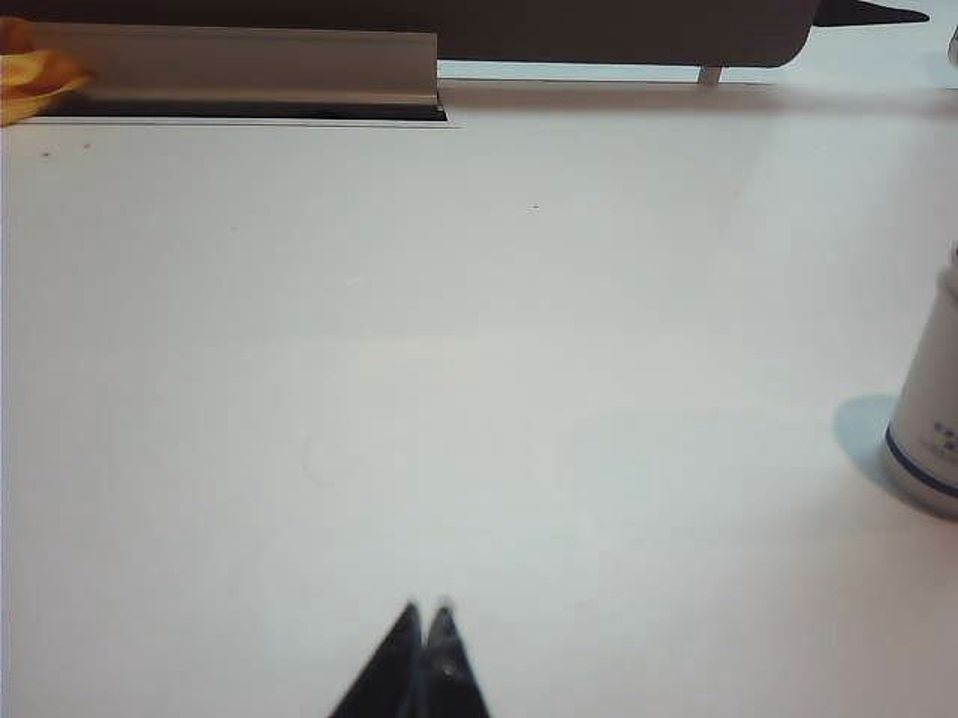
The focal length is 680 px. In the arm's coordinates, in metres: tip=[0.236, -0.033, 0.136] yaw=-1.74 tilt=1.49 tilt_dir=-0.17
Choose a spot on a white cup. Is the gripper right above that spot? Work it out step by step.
White cup: pixel (919, 449)
Where the gripper would land: below the picture
Gap right in the picture ≈ 0.181 m
Gap up in the picture ≈ 0.152 m
Picture right, in the arm's axes = (cos(yaw), sin(yaw)) = (cos(-1.74), sin(-1.74)) = (-0.168, -0.986)
Picture up, in the arm's axes = (-sin(yaw), cos(yaw)) = (0.986, -0.168)
Move = gap right * picture right + gap up * picture up = 0.181 * (-0.168, -0.986) + 0.152 * (0.986, -0.168) = (0.119, -0.204) m
Goal = tip + move = (0.236, -0.033) + (0.119, -0.204) = (0.355, -0.237) m
Length of the move = sqrt(0.119^2 + (-0.204)^2) = 0.236 m
Lined up (within 0.02 m)? 0.236 >= 0.02, so no
